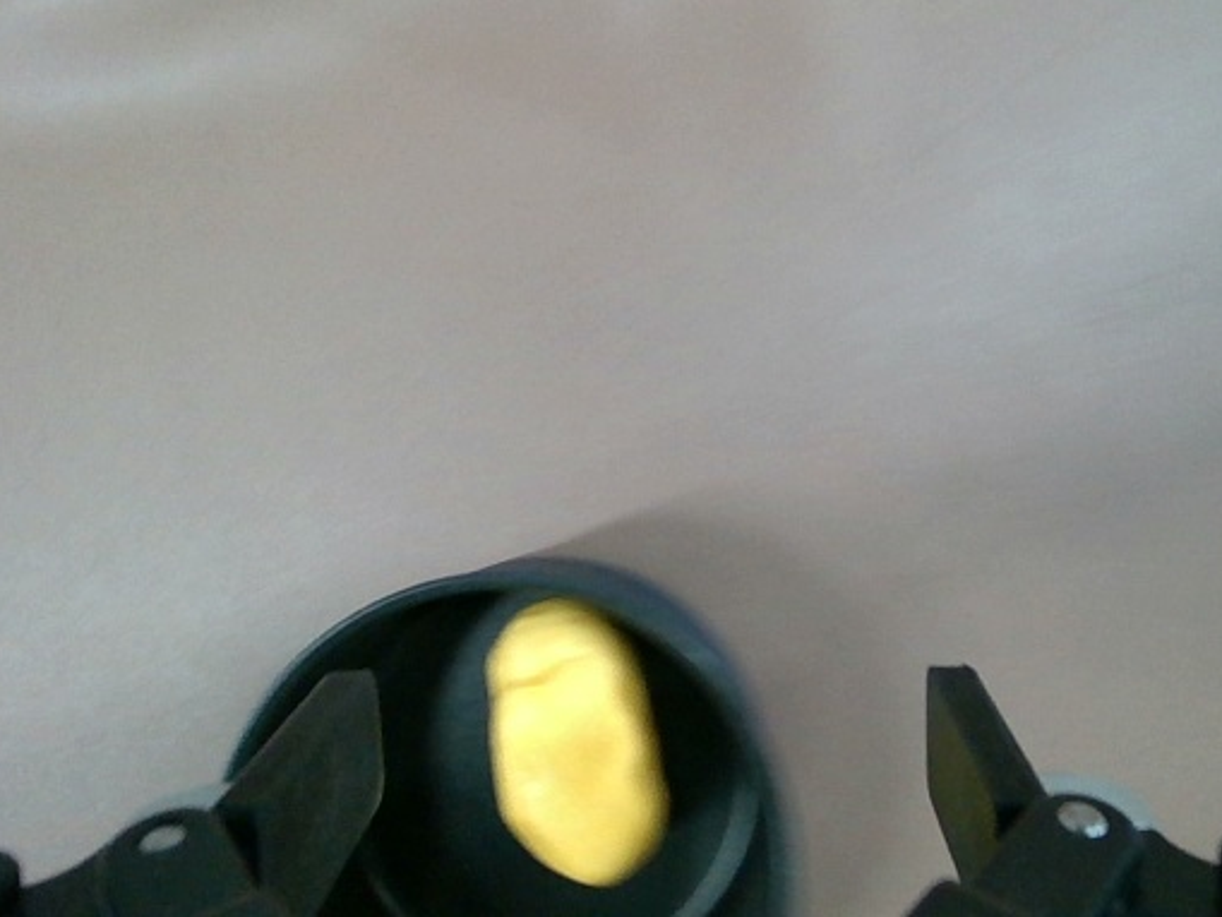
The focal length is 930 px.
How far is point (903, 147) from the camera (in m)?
0.364
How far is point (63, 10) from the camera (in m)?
0.377
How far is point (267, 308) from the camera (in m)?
0.363
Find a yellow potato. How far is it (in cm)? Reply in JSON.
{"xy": [582, 798], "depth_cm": 29.2}
